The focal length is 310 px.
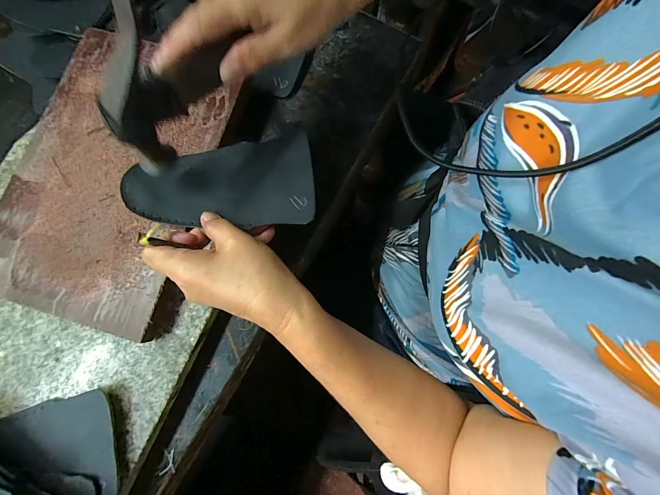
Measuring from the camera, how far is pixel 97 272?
0.900 feet

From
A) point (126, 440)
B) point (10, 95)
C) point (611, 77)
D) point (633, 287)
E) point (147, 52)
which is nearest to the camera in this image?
point (633, 287)

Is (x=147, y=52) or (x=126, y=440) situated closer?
(x=126, y=440)

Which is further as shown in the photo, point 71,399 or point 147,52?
point 147,52

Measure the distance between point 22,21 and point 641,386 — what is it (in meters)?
0.603

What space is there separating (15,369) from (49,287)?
0.283 feet

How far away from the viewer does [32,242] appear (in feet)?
0.920

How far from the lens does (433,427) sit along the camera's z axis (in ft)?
0.802

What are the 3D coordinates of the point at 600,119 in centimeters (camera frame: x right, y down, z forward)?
(15.9, -7.5, 18.1)

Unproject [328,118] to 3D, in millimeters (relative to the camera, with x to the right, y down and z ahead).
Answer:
(-2, -143, 341)

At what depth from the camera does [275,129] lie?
34.1 centimetres

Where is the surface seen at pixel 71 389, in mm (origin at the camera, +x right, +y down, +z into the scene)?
(-232, 127, 277)

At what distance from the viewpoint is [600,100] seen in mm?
181

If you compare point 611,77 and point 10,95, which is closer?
point 611,77

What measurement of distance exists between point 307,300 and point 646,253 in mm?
186

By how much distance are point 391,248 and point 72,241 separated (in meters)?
0.339

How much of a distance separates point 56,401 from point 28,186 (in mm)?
199

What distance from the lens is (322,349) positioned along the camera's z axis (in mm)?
228

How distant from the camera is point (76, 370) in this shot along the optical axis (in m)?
0.280

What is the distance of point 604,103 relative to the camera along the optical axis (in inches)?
7.06

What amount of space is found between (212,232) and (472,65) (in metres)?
0.894

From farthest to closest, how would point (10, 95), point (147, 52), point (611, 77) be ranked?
point (10, 95) > point (147, 52) > point (611, 77)

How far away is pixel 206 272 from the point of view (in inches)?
8.64
